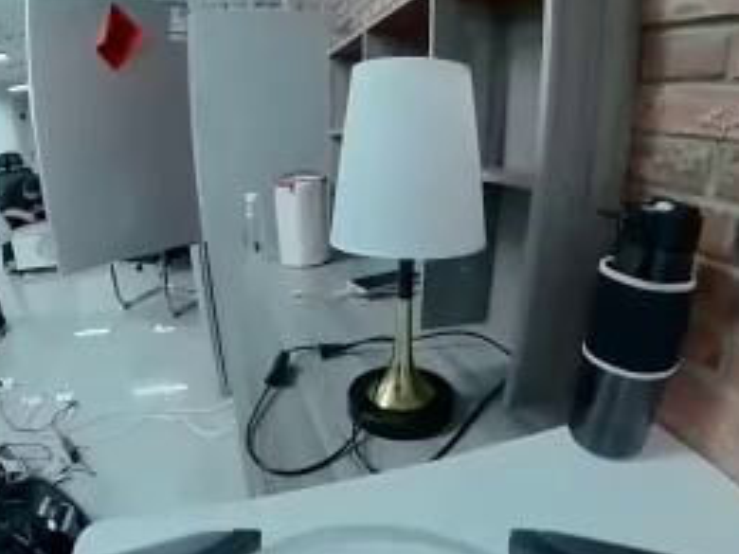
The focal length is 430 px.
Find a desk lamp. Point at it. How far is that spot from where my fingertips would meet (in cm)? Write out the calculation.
Where the fingertips would meet: at (353, 531), depth ≈ 10.7 cm
Desk lamp: at (410, 169), depth ≈ 36.1 cm
Forward = object depth - fingertip depth = 36.1 - 10.7 = 25.4 cm
Right of the fingertips ≈ 3.4 cm
Down from the fingertips ≈ -19.3 cm
Straight-line distance = sqrt(forward^2 + right^2 + down^2) = sqrt(25.4^2 + 3.4^2 + (-19.3)^2) = 32.1 cm
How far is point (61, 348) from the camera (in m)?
2.180
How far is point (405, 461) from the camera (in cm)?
43.8
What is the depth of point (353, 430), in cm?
48.0
